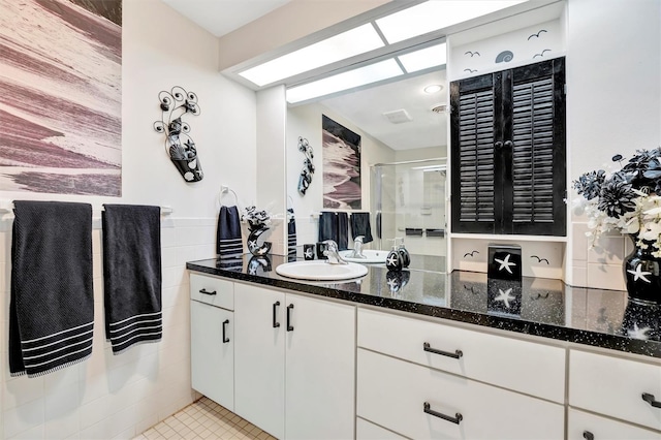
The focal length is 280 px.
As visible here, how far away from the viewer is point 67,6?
1264 millimetres

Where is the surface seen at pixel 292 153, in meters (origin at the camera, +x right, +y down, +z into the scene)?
(-0.28, -0.49, 2.08)

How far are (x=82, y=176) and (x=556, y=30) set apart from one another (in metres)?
2.28

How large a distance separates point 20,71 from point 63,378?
1.31 m

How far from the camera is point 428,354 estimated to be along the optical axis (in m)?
0.95

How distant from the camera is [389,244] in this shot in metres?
1.73

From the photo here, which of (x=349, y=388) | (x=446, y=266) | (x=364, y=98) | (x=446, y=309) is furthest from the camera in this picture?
(x=364, y=98)

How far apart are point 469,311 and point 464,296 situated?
0.59ft

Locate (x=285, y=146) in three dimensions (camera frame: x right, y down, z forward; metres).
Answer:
(-0.33, -0.54, 2.07)

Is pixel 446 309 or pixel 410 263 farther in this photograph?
pixel 410 263

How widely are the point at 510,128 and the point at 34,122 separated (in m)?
2.07

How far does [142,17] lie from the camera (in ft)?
5.04

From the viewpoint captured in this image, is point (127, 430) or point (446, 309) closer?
point (446, 309)

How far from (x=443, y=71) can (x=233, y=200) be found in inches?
60.8

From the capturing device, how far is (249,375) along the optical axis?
144cm

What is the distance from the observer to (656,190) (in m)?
0.97

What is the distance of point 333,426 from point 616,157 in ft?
4.91

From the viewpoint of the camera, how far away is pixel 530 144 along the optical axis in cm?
128

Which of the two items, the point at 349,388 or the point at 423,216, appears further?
the point at 423,216

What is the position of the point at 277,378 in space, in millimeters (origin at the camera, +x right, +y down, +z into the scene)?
(-250, 745, 1330)

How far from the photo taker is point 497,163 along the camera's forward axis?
1.35 metres

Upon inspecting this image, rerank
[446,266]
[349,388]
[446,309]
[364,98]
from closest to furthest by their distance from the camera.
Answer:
1. [446,309]
2. [349,388]
3. [446,266]
4. [364,98]

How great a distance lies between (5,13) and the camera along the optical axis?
1.10 metres
